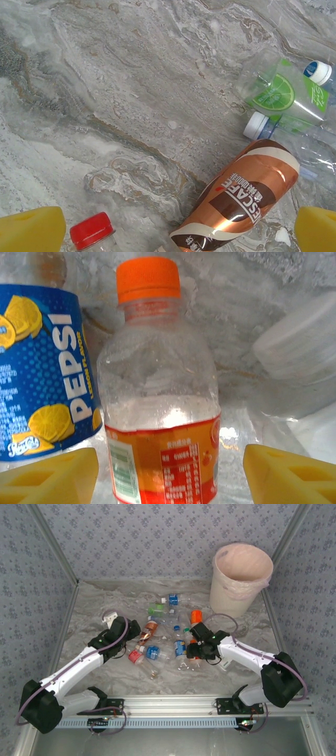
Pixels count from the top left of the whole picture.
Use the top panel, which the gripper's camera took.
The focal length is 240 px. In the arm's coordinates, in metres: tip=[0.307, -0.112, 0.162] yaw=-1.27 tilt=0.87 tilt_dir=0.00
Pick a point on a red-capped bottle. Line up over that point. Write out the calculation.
Red-capped bottle: pixel (91, 230)
Where the gripper would land: (127, 221)
Gap right in the picture ≈ -0.031 m
Gap up in the picture ≈ -0.007 m
Picture right, in the arm's axes = (cos(yaw), sin(yaw)) = (cos(-1.27), sin(-1.27)) = (0.296, -0.955)
Picture up, in the arm's axes = (-sin(yaw), cos(yaw)) = (0.955, 0.296)
Move = gap right · picture right + gap up · picture up = -0.031 · (0.296, -0.955) + (-0.007) · (0.955, 0.296) = (-0.016, 0.028) m
Target = tip + move = (0.307, -0.112) + (-0.016, 0.028) = (0.291, -0.084) m
Distance to move = √((-0.016)² + 0.028²) = 0.032 m
Lined up to begin with (within 0.02 m)? 0.032 ≥ 0.02, so no
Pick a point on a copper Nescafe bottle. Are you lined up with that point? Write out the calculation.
Copper Nescafe bottle: pixel (238, 202)
Where the gripper would land: (127, 221)
Gap right in the picture ≈ 0.085 m
Gap up in the picture ≈ 0.015 m
Picture right, in the arm's axes = (cos(yaw), sin(yaw)) = (cos(-1.27), sin(-1.27)) = (0.296, -0.955)
Picture up, in the arm's axes = (-sin(yaw), cos(yaw)) = (0.955, 0.296)
Move = gap right · picture right + gap up · picture up = 0.085 · (0.296, -0.955) + 0.015 · (0.955, 0.296) = (0.039, -0.077) m
Target = tip + move = (0.307, -0.112) + (0.039, -0.077) = (0.346, -0.189) m
Distance to move = √(0.039² + (-0.077)²) = 0.086 m
Lined up (within 0.02 m)? 0.086 ≥ 0.02, so no
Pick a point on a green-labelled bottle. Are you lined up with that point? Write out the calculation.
Green-labelled bottle: pixel (284, 97)
Where the gripper would land: (127, 221)
Gap right in the picture ≈ 0.157 m
Gap up in the picture ≈ 0.130 m
Picture right, in the arm's axes = (cos(yaw), sin(yaw)) = (cos(-1.27), sin(-1.27)) = (0.296, -0.955)
Picture up, in the arm's axes = (-sin(yaw), cos(yaw)) = (0.955, 0.296)
Move = gap right · picture right + gap up · picture up = 0.157 · (0.296, -0.955) + 0.130 · (0.955, 0.296) = (0.171, -0.111) m
Target = tip + move = (0.307, -0.112) + (0.171, -0.111) = (0.478, -0.223) m
Distance to move = √(0.171² + (-0.111)²) = 0.204 m
Lined up (within 0.02 m)? 0.204 ≥ 0.02, so no
